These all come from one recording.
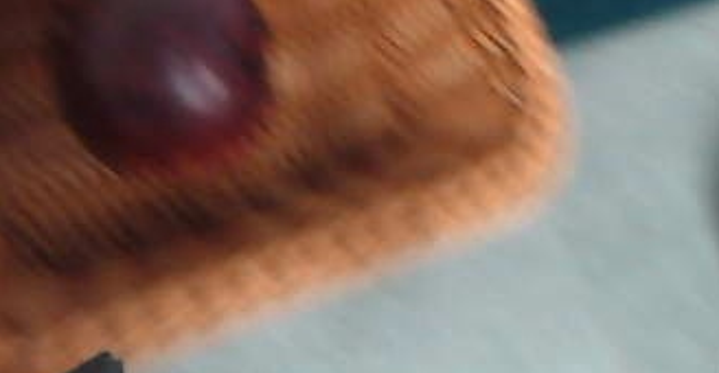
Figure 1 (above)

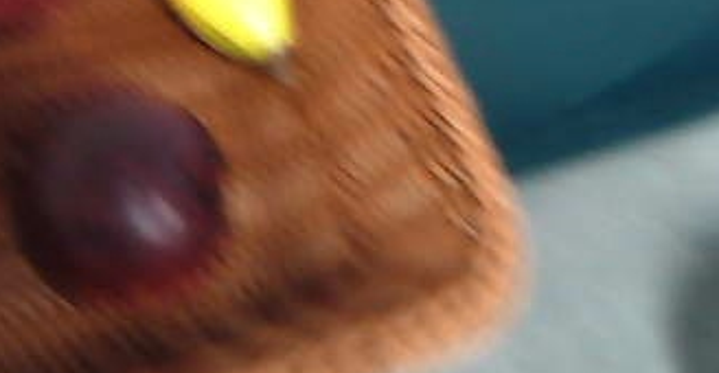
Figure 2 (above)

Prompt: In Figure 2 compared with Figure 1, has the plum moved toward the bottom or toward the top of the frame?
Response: toward the bottom

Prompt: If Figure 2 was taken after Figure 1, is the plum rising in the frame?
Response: no

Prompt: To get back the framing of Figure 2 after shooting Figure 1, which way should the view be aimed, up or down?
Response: up

